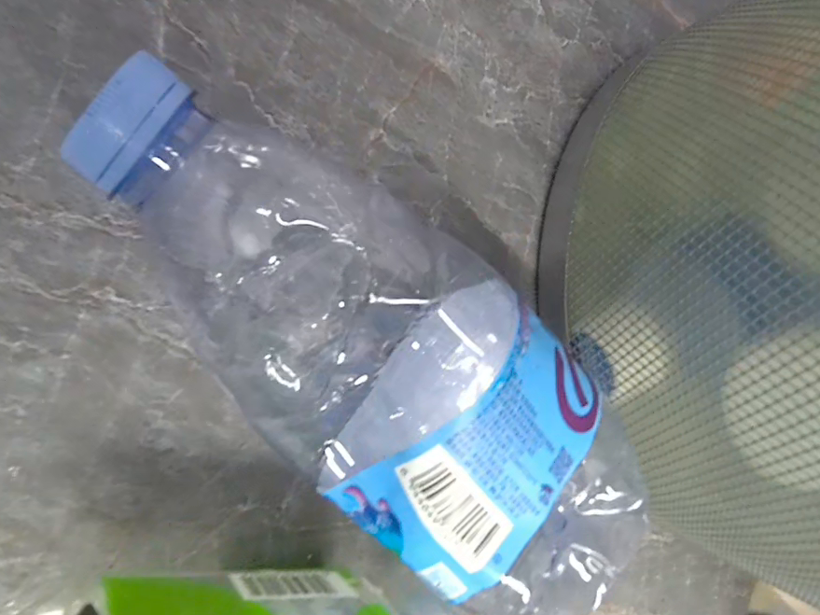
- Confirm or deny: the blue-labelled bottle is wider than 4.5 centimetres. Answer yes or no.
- Yes.
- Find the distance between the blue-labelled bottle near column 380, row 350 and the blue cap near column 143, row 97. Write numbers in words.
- Eight centimetres.
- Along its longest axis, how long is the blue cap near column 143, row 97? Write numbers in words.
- Three centimetres.
